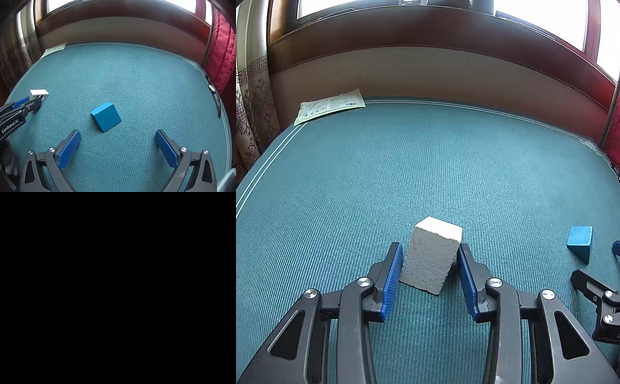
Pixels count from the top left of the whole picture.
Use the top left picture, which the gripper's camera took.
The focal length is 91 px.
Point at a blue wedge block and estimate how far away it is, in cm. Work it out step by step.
Location: (106, 116)
Opposite edges: (99, 106), (112, 126)
Size in pixels = √((112 − 99)² + (126 − 106)²) = 24 px
Physical size ≈ 3.3 cm
Depth = focal length × physical size / size in pixels = 91 × 3.3 / 24 = 12.5 cm
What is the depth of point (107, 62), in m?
0.21
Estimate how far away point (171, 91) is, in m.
0.16
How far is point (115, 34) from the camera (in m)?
0.32
